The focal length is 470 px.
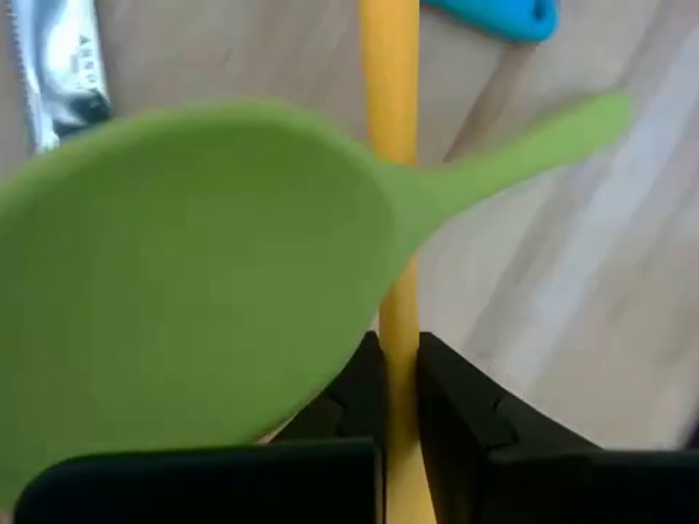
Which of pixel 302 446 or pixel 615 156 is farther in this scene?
pixel 615 156

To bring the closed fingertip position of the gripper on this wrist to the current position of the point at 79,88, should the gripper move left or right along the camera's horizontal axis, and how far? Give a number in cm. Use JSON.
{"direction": "left", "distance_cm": 7.0}

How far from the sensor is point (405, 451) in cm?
9.3

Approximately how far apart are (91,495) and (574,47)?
18.8 cm

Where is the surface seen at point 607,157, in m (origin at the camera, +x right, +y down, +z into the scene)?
(0.103, -0.042, 0.186)

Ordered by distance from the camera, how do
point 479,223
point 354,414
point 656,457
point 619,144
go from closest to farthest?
point 656,457, point 354,414, point 479,223, point 619,144

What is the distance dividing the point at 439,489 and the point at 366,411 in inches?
0.92

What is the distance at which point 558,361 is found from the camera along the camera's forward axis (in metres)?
0.203

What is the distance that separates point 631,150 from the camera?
0.628 ft

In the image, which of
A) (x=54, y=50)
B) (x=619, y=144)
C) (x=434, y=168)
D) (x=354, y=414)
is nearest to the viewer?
(x=354, y=414)

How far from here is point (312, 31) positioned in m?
0.124

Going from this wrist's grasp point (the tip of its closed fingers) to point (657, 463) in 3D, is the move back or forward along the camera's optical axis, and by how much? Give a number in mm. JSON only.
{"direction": "back", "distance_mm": 75}

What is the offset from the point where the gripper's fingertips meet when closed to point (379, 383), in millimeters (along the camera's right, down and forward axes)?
(-6, 0, -31)

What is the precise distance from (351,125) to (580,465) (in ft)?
0.374

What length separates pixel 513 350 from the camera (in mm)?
188

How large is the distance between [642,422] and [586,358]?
0.075m

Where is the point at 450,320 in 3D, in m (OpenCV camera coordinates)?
(0.036, 0.021, 0.170)

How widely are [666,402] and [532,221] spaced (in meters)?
0.160

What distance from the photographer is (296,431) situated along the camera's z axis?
0.207 feet

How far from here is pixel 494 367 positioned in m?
0.186

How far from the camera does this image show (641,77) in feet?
0.605

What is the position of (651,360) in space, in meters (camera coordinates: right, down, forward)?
(0.154, 0.050, 0.237)

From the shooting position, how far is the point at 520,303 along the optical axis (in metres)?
0.184

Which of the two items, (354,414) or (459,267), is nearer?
(354,414)

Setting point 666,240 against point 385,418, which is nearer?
point 385,418

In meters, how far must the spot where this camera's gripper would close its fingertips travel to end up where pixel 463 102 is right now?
0.086

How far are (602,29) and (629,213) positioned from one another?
0.251 ft
